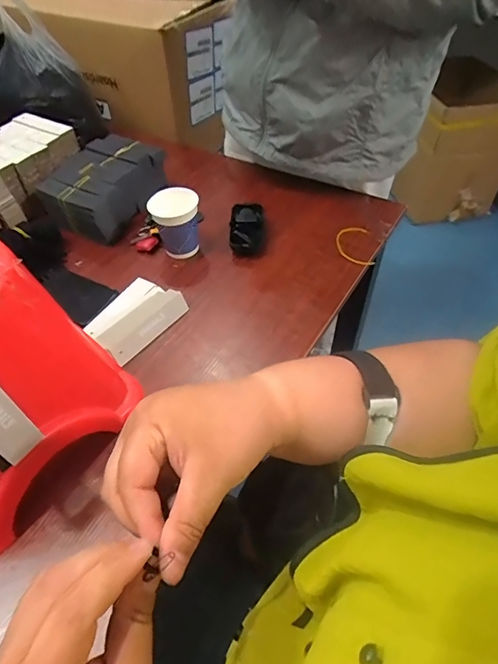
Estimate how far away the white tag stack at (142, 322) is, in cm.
60.0
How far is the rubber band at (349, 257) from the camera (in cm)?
69.7
